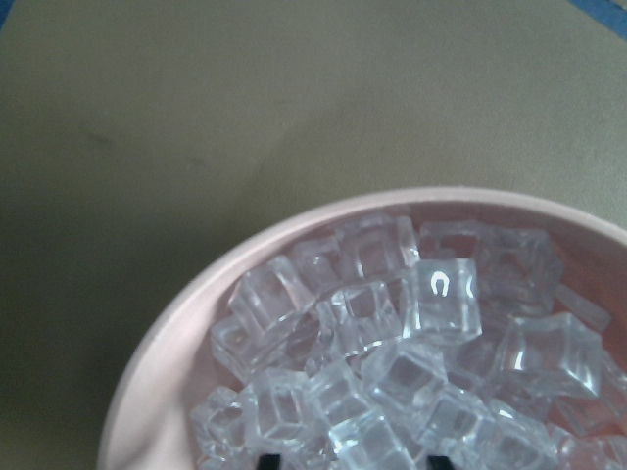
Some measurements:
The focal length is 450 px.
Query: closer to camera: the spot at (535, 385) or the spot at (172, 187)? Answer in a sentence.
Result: Comparing how far the spot at (535, 385) and the spot at (172, 187) are from the camera, the nearer is the spot at (535, 385).
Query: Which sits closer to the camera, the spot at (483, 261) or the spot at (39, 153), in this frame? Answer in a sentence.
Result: Between the spot at (39, 153) and the spot at (483, 261), the nearer to the camera turns out to be the spot at (483, 261).
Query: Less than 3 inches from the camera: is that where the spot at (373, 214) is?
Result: No
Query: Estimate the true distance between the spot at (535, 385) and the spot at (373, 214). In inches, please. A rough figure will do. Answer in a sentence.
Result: Taking depth into account, the spot at (535, 385) and the spot at (373, 214) are 3 inches apart.
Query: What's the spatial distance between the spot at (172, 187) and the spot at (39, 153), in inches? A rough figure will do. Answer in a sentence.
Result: The spot at (39, 153) lies at a distance from the spot at (172, 187) of about 3 inches.
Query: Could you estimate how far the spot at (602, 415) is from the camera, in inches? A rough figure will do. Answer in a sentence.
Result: In this image, the depth of the spot at (602, 415) is roughly 6 inches.
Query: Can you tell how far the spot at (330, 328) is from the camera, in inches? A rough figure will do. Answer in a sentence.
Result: Relative to the camera, the spot at (330, 328) sits at a depth of 6 inches.
